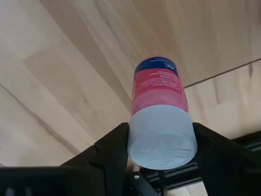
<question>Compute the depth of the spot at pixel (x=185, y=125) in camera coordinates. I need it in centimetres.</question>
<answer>Roughly 8.9 centimetres.</answer>
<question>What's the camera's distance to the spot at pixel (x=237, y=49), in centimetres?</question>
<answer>Roughly 16.3 centimetres.</answer>
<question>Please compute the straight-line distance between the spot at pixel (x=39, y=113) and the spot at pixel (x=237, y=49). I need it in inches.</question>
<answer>Roughly 10.5 inches.</answer>
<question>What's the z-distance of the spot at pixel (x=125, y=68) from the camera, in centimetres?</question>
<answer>Roughly 22.3 centimetres.</answer>
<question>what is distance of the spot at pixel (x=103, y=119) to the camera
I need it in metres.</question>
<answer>Roughly 0.270 metres.</answer>
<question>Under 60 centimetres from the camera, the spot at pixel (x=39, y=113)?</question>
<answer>Yes.</answer>
